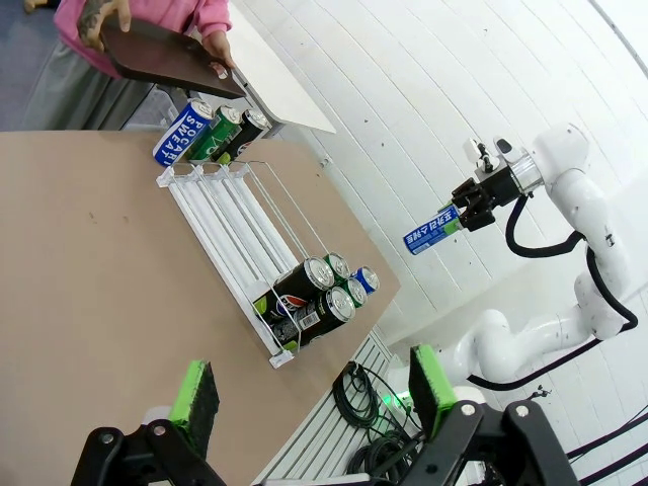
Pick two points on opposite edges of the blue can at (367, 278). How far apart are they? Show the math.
Real span ≈ 5.1 cm
Opposite edges: (358, 268), (376, 289)
Span in pixels = √((376 - 358)² + (289 - 268)²) = 28 px
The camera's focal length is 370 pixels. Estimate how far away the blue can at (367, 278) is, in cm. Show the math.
Distance = focal length × real span / span in pixels = 370 × 5.1 / 28 = 67.4 cm
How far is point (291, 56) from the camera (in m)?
2.19
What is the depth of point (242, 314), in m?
0.58
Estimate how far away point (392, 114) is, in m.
2.03
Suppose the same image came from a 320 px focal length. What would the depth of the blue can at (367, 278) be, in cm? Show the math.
Distance = focal length × real span / span in pixels = 320 × 5.1 / 28 = 58.3 cm
